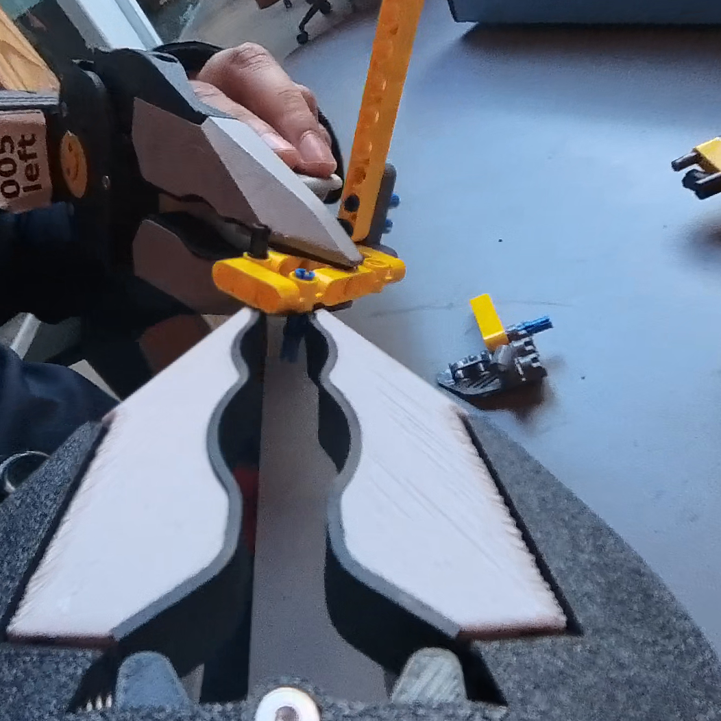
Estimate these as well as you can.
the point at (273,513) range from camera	22.2 cm
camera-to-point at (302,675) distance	17.5 cm
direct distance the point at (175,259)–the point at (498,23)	36.4 cm
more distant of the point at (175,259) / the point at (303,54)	the point at (303,54)
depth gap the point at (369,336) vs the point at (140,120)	8.6 cm
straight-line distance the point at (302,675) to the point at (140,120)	19.2 cm
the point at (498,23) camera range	43.1 cm
